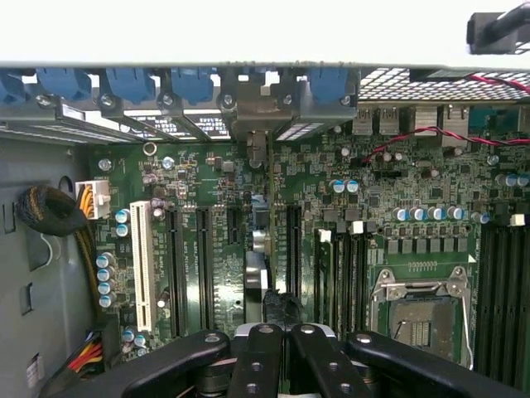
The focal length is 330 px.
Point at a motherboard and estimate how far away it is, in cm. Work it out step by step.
Location: (374, 240)
Endpoints: (95, 230), (481, 240)
Size in the image = √((481 − 95)² + (240 − 230)²) = 386 px
Actual size ≈ 27.5 cm
Distance = focal length × actual size ÷ size in the image = 330 × 27.5 ÷ 386 = 23.5 cm
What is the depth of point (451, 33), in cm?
7.4
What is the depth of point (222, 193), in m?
0.224
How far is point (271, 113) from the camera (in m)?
0.113
